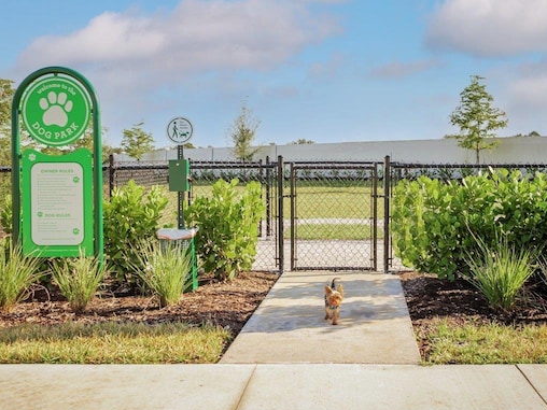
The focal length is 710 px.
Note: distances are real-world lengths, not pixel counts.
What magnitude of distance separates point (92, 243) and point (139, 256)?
1.92 ft

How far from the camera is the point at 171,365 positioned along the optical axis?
18.3 ft

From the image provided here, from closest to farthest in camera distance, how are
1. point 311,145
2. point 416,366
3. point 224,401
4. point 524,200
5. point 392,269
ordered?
point 224,401 → point 416,366 → point 524,200 → point 392,269 → point 311,145

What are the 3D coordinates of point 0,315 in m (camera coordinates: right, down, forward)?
(-3.00, 1.22, 7.74)

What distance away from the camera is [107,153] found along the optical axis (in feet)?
146

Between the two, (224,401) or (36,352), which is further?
(36,352)

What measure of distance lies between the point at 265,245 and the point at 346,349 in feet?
26.4

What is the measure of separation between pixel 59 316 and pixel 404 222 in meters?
4.57

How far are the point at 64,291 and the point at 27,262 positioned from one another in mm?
1010

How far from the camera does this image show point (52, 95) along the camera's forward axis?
8.57 m

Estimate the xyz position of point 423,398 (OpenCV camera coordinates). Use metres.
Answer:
(1.01, 1.30, 4.78)

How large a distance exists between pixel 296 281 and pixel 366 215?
1231cm

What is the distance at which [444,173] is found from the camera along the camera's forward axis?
12.0m

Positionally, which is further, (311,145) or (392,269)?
(311,145)

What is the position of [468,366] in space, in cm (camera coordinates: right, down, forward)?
(151, 125, 554)

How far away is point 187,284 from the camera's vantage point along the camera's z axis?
8.51 m

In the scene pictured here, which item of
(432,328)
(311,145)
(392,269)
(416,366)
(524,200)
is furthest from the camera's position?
(311,145)

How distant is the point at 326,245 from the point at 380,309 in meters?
6.34

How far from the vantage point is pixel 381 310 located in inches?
295

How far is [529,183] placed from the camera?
8643 mm

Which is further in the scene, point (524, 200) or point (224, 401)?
point (524, 200)

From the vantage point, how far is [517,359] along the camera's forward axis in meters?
5.71

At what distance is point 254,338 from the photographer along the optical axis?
20.9 ft
